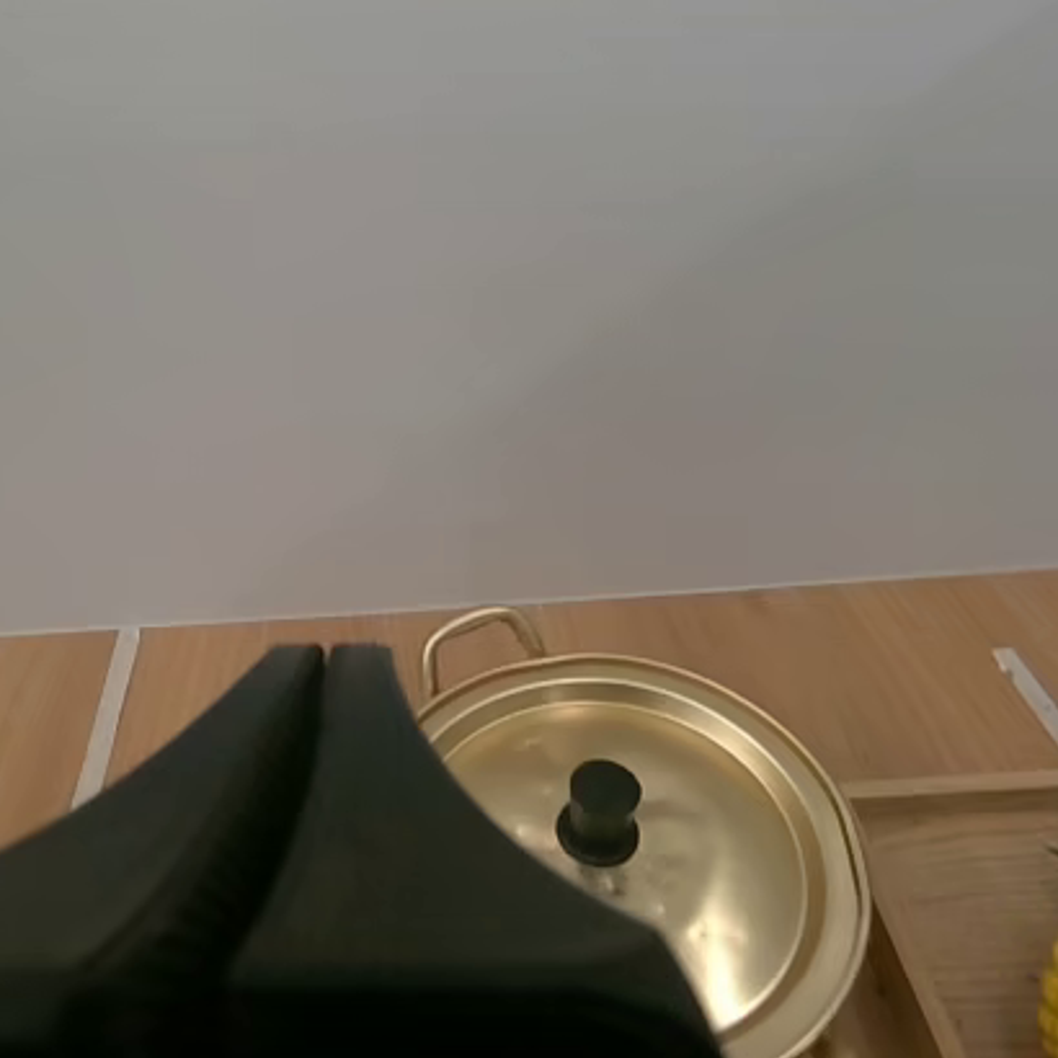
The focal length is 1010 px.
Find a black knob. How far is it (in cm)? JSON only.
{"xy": [599, 834], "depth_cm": 31.8}
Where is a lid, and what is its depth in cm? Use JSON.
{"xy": [656, 788], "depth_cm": 35.0}
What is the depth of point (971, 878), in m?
0.387
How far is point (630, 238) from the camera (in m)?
0.429
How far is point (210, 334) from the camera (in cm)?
44.5
